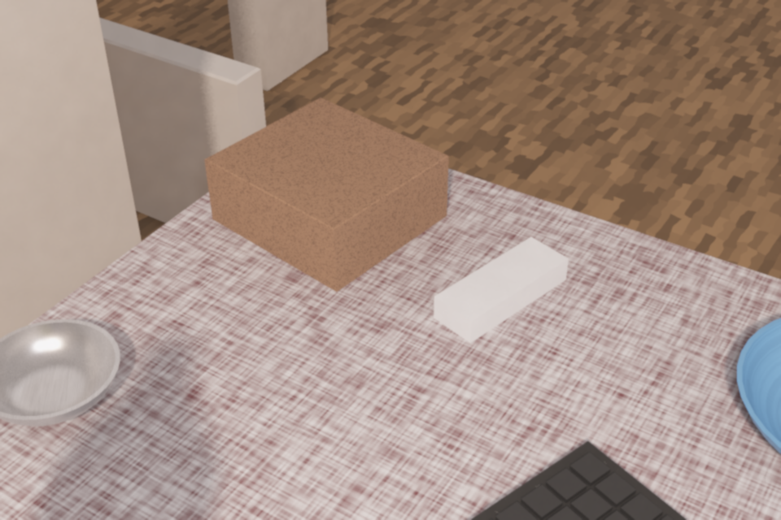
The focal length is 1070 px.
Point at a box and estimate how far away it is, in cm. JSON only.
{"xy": [328, 191], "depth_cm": 75.0}
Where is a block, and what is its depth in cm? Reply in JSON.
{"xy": [499, 289], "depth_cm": 72.2}
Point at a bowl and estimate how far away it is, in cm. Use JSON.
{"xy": [54, 370], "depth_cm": 68.4}
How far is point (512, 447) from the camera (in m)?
0.64
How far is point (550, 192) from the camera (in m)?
2.06
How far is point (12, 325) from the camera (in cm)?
107.3
